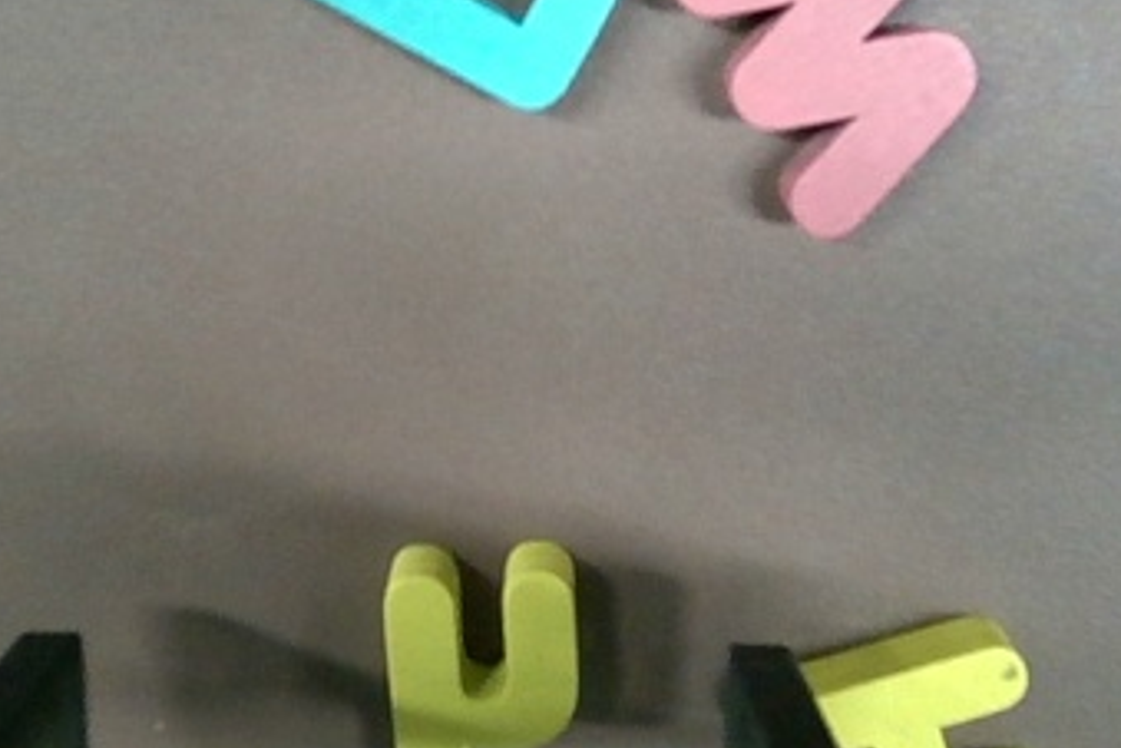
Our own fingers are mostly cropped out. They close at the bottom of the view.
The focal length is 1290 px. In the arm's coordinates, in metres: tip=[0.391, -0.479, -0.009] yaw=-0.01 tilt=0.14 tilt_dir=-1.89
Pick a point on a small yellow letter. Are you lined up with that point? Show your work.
Small yellow letter: at (477, 673)
Where the gripper would land: (406, 721)
Gap right in the image: about 0.009 m
Gap up in the image: about 0.009 m
Image right, in the arm's axes = (cos(yaw), sin(yaw)) = (cos(-0.01), sin(-0.01)) = (1.000, -0.010)
Image up, in the arm's axes = (-sin(yaw), cos(yaw)) = (0.010, 1.000)
Move = gap right * image right + gap up * image up = 0.009 * (1.000, -0.010) + 0.009 * (0.010, 1.000) = (0.009, 0.009) m
Target = tip + move = (0.391, -0.479) + (0.009, 0.009) = (0.400, -0.470) m
Distance to move = sqrt(0.009^2 + 0.009^2) = 0.013 m
Lined up (within 0.02 m)? 0.013 < 0.02, so yes
